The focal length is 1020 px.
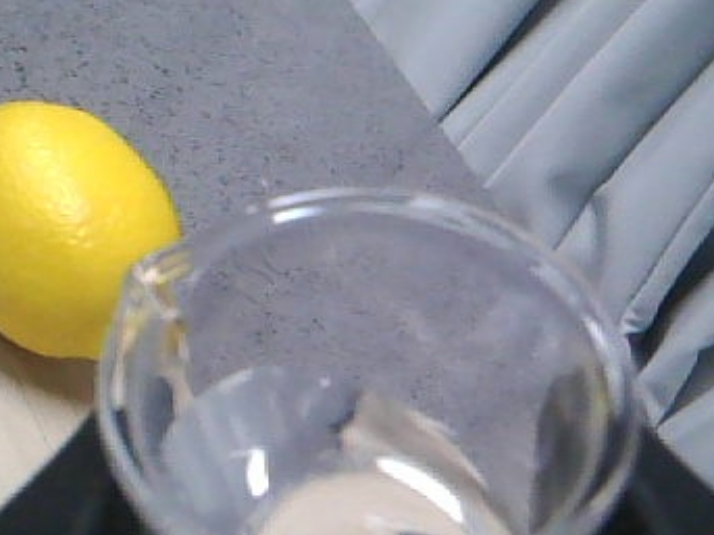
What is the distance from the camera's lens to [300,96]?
1.876 feet

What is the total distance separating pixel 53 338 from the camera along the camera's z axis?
29.6 cm

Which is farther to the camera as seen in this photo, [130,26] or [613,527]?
[130,26]

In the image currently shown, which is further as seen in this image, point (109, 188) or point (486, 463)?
point (109, 188)

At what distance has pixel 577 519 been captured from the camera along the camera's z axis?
8.9 centimetres

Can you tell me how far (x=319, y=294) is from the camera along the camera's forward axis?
0.116 metres

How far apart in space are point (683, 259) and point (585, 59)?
130mm

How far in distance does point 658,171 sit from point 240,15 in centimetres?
25.6

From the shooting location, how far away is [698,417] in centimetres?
56.9

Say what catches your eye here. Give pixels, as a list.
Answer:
- beaker (369, 431)

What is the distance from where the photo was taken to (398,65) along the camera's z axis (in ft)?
2.235

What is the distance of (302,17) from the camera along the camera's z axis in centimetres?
63.8

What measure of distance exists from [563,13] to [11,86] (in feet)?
1.118

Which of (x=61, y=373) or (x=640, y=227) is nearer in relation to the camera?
(x=61, y=373)

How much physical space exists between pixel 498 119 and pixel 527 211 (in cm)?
6.1

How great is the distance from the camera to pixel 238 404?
0.119 meters

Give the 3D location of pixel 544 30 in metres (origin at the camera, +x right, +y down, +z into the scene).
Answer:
(0.117, -0.148, 0.624)

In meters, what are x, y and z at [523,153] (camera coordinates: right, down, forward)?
(0.102, -0.070, 0.618)
